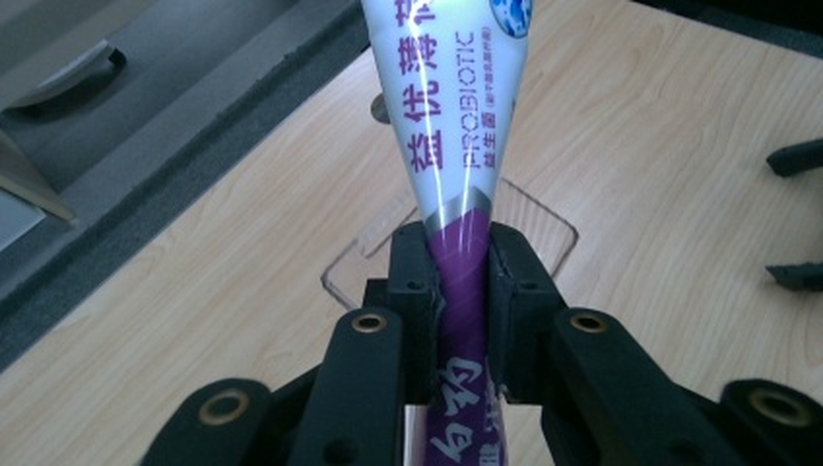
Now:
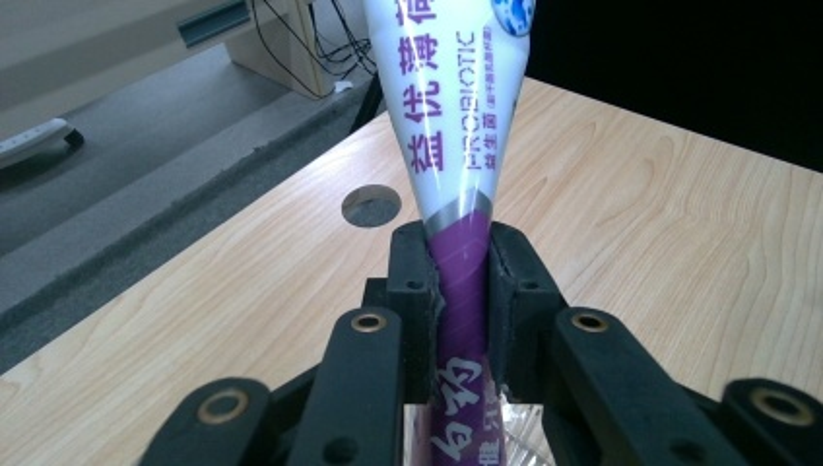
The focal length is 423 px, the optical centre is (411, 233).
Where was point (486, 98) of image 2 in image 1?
moved
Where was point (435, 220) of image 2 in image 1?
moved
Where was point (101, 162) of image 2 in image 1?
[146, 79]
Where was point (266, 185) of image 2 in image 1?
[300, 92]
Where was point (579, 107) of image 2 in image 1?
[580, 0]
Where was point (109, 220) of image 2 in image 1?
[165, 135]
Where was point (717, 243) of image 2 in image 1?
[680, 122]
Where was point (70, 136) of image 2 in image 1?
[114, 56]
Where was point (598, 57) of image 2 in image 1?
out of view
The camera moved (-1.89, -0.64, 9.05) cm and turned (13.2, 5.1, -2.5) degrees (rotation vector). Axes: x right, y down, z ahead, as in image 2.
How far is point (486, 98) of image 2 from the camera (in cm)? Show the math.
Same point in image 1: it moved, so can't triangulate
Depth ~ 9.4 cm
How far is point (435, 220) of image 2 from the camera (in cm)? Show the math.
Same point in image 1: it moved, so can't triangulate
Depth ~ 9.5 cm
